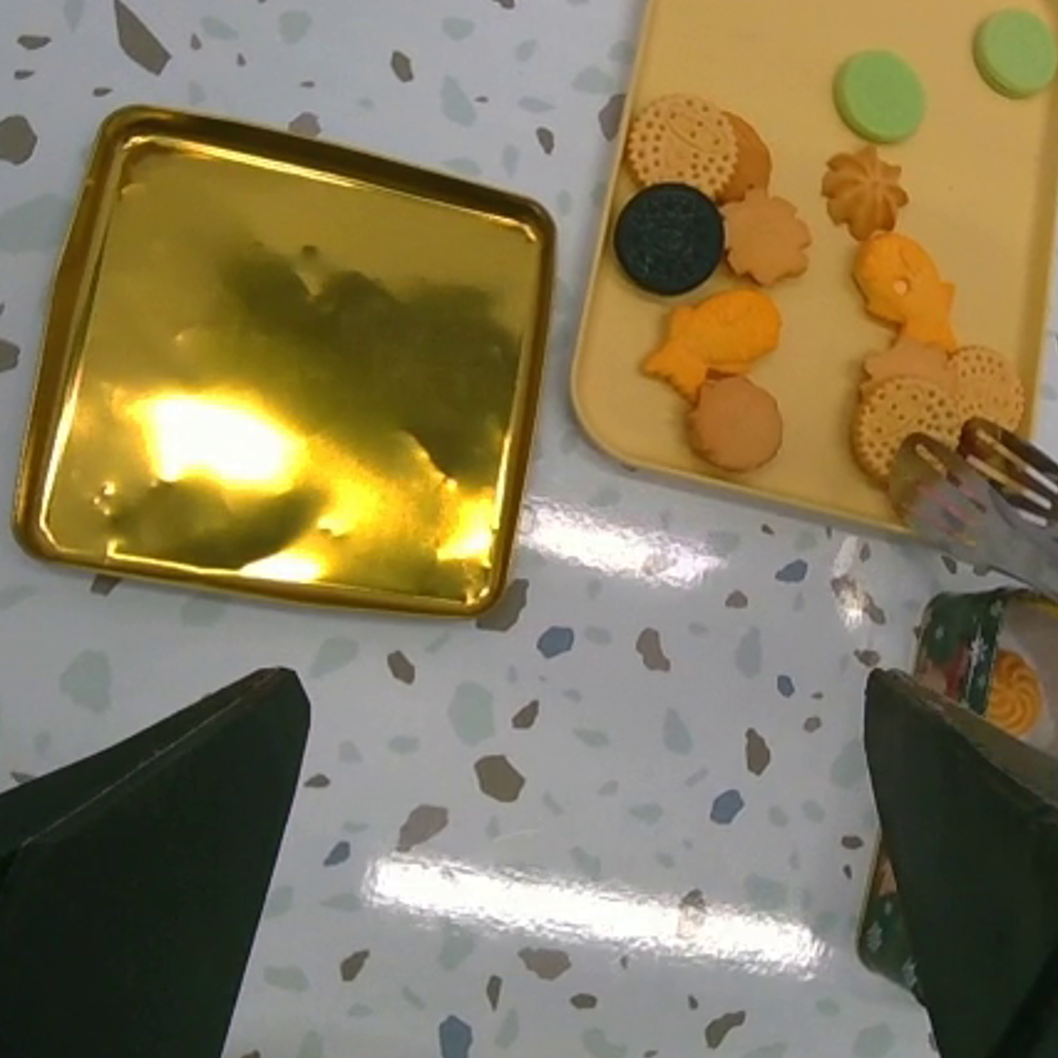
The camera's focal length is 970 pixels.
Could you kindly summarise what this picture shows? The picture shows an empty, shiny gold tray beside a yellowish tray of assorted biscuits on a speckled white surface, with tongs at the right, a partly visible patterned container and two dark gripper fingers in the foreground.
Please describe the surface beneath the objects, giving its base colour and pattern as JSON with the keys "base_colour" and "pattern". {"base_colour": "white", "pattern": "terrazzo-style speckles"}
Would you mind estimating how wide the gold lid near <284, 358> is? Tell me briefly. Roughly 18.0 cm.
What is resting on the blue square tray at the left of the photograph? The square tray at the left is gold rather than blue, and nothing is resting on it.
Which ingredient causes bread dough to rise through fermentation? Yeast
